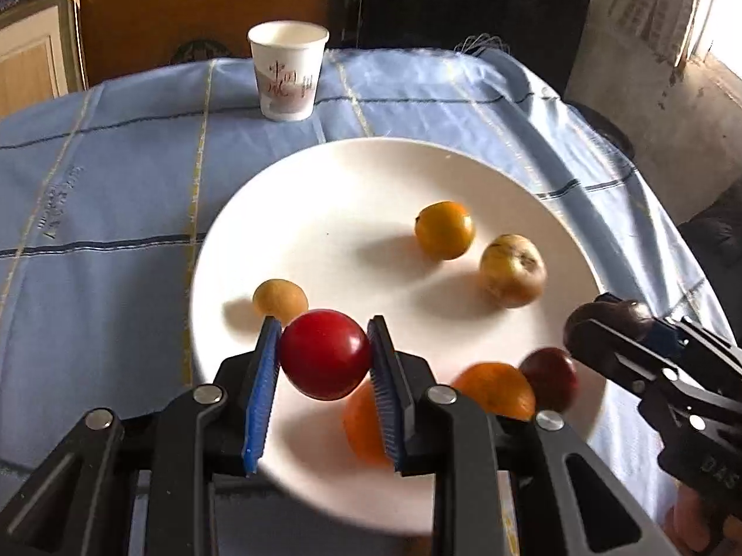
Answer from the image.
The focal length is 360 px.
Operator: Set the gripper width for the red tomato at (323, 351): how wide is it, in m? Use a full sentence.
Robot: Measured across, the red tomato at (323, 351) comes to 0.029 metres.
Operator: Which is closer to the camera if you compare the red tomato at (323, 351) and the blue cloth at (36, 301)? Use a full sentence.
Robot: Of the red tomato at (323, 351) and the blue cloth at (36, 301), the one in front from the camera's view is the red tomato.
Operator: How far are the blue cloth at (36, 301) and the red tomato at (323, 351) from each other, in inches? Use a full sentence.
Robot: The vector from the blue cloth at (36, 301) to the red tomato at (323, 351) has a length of 8.8 inches.
